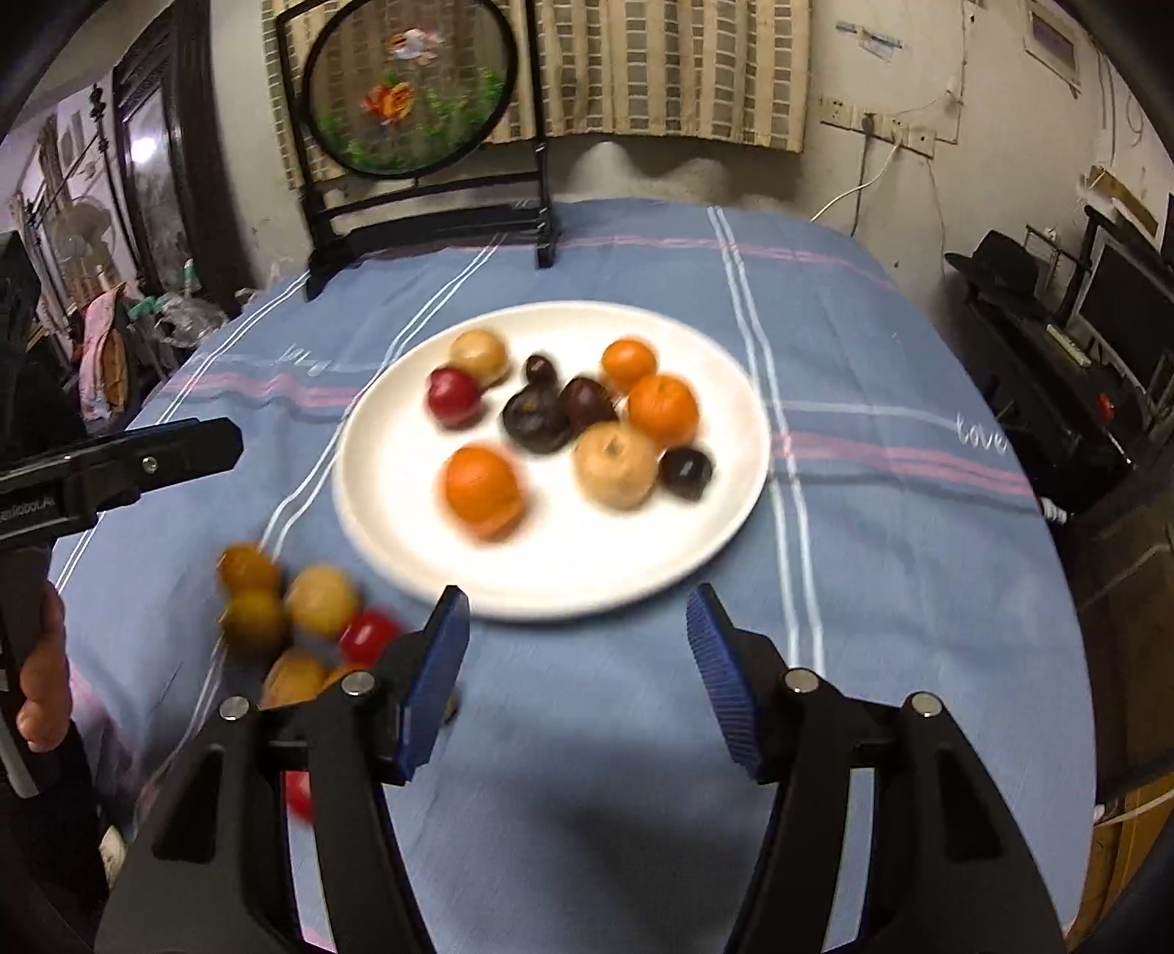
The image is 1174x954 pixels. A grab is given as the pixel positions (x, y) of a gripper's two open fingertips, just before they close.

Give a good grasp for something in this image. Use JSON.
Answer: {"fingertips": [[431, 529], [543, 484]]}

